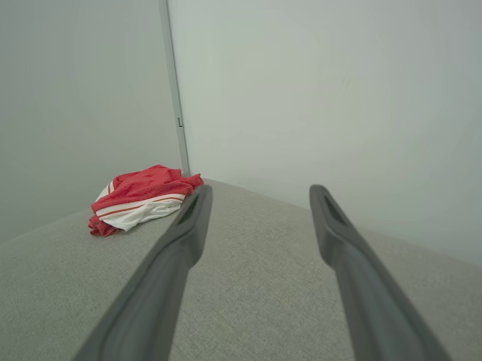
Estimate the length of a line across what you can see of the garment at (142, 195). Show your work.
Physical span ≈ 22.3 cm
Edges: (94, 214), (199, 174)
Span in pixels = √((199 − 94)² + (214 − 174)²) = 112 px
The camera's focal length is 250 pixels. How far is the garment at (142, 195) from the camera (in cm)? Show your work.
Distance from the camera = focal length × physical span / span in pixels = 250 × 22.3 / 112 = 49.8 cm
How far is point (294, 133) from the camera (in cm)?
68.1
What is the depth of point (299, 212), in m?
0.50
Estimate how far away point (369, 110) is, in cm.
54.4
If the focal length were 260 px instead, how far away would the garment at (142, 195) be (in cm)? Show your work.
Distance from the camera = focal length × physical span / span in pixels = 260 × 22.3 / 112 = 51.8 cm
